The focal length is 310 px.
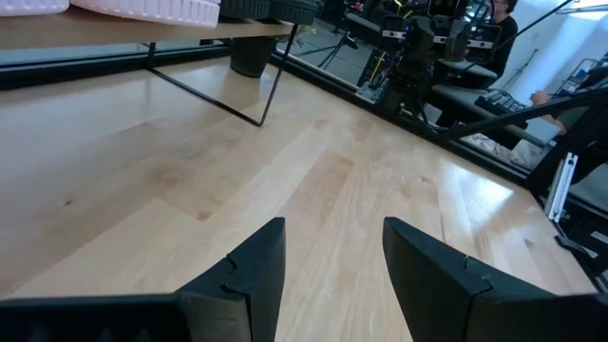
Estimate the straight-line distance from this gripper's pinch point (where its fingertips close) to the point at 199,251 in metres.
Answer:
0.173

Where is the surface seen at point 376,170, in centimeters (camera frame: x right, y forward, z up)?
(11.1, 48.6, 0.5)

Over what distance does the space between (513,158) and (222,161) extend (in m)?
0.753

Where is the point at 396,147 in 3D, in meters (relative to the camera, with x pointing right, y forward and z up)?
(0.175, 0.598, 0.051)

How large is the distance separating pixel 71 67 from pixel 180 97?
0.130 m

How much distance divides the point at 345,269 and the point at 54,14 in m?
0.265

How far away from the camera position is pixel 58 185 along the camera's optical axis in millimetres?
248

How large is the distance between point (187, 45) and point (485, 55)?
537 mm

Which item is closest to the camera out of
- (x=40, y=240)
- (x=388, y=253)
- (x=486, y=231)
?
(x=388, y=253)

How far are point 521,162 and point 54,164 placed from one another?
2.926 ft

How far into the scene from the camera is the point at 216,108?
460mm

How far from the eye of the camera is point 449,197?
19.70 inches

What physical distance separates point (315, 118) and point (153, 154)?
12.58 inches

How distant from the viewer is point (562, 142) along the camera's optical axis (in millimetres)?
621

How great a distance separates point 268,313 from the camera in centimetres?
7.5

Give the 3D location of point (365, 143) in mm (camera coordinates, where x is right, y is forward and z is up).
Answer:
(107, 560, 55)

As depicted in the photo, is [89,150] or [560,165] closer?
[89,150]

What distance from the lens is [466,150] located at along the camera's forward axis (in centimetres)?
69.7

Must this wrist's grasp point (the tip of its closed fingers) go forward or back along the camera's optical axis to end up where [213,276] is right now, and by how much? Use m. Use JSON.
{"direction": "back", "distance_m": 0.045}

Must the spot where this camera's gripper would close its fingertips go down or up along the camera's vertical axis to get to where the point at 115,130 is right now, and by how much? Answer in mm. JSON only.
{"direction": "up", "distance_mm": 66}

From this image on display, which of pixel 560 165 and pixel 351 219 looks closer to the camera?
pixel 351 219

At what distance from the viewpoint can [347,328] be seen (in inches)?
9.37

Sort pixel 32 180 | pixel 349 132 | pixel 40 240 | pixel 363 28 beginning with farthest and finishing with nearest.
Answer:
pixel 363 28
pixel 349 132
pixel 32 180
pixel 40 240

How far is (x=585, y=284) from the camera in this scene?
1.390ft

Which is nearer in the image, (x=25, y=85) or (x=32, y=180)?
(x=32, y=180)

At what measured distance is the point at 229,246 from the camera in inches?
10.31

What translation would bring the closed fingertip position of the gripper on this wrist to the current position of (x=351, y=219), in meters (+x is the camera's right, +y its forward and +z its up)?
(0.042, 0.246, -0.034)
